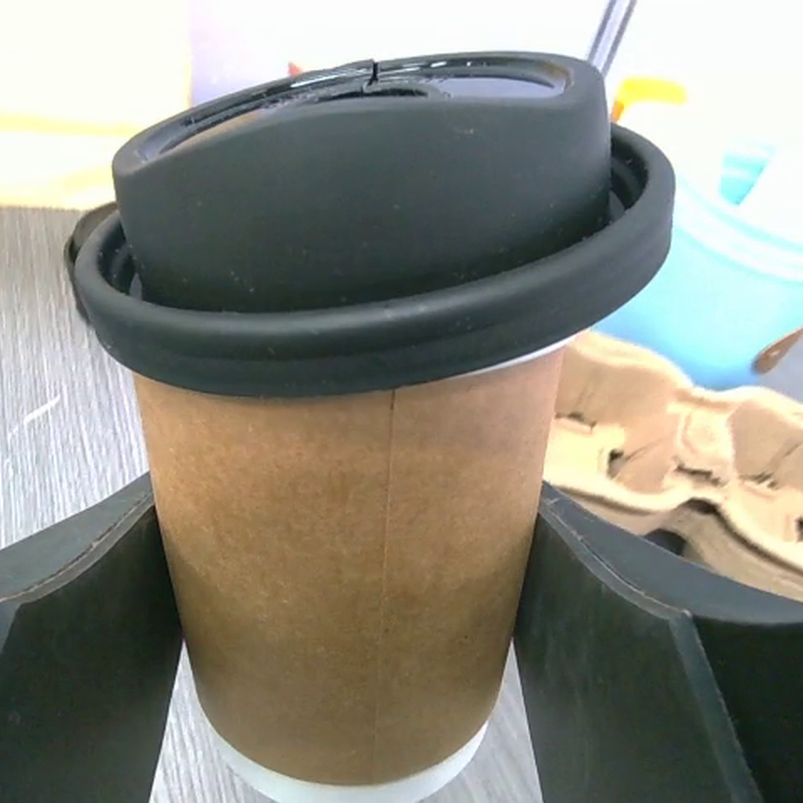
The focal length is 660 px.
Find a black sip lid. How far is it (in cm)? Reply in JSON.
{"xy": [407, 221], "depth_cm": 7.0}
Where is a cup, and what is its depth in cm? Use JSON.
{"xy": [347, 450], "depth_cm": 8.0}
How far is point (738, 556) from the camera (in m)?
0.296
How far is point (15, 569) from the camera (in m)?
0.083
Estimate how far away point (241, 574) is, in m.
0.095
